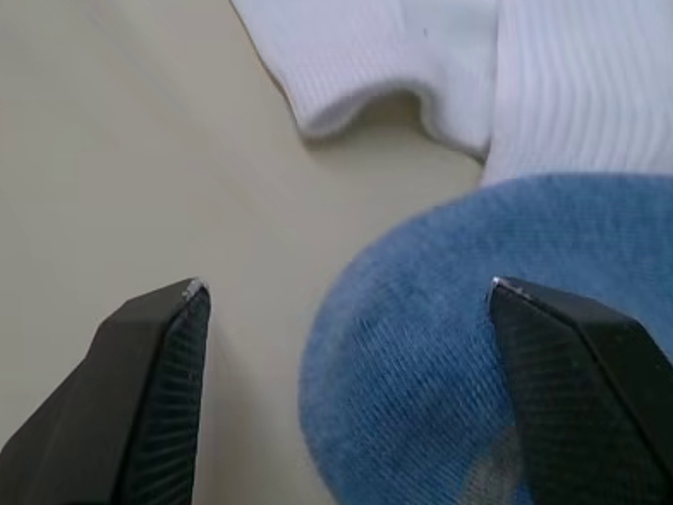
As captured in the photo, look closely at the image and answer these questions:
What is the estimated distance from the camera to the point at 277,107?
0.147 meters

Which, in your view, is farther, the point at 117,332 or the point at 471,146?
the point at 471,146

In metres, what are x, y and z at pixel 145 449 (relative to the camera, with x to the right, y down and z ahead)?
(-0.019, 0.019, 0.065)

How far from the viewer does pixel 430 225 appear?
128 millimetres

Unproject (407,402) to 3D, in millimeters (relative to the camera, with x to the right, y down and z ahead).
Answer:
(11, 23, 103)

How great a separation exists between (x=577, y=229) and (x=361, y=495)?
0.061 metres

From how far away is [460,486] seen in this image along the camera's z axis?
0.335ft

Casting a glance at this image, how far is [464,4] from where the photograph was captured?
0.529ft

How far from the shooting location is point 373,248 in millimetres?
122

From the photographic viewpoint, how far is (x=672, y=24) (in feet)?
0.534

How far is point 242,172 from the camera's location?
0.440ft

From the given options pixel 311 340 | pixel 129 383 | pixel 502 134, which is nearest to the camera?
pixel 129 383

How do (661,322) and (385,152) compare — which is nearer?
(661,322)

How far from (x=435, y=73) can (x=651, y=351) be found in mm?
87

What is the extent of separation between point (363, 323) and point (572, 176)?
0.052 m

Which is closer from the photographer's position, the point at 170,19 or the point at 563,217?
the point at 563,217

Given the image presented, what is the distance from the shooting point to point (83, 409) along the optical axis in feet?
0.215

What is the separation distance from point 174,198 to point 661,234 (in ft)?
0.295

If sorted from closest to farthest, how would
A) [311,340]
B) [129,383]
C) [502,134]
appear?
1. [129,383]
2. [311,340]
3. [502,134]

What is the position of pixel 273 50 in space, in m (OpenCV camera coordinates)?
(-0.014, -0.046, 0.151)

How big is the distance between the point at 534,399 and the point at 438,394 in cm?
1.4

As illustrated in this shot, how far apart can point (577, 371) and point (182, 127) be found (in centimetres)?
9.3

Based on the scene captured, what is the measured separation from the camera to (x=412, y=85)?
0.473ft
